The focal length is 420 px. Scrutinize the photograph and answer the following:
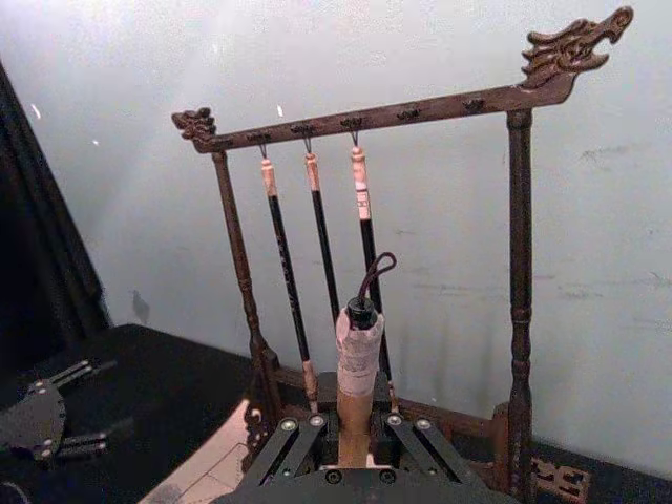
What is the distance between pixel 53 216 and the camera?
2.787 feet

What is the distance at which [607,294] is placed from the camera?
0.341 meters

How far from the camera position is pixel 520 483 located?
294 mm

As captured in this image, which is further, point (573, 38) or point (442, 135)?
point (442, 135)

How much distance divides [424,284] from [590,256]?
0.156 m

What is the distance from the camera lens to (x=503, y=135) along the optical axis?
1.122ft

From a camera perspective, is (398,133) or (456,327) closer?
(398,133)

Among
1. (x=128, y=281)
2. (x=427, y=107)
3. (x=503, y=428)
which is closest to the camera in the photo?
(x=427, y=107)

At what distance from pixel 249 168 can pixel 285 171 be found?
60 mm

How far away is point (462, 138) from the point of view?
361 mm

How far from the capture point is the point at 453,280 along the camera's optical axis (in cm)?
41.8

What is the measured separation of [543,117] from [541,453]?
319mm

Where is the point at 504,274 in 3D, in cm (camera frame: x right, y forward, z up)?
(16.0, 38.6, -2.1)

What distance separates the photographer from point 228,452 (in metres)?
0.478

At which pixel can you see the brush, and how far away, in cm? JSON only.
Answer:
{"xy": [360, 348], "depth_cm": 12.3}

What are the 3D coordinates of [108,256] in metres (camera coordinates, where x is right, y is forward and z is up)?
(-0.460, 0.840, -0.009)

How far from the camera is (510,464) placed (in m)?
0.297

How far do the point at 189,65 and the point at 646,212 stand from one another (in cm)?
51.1
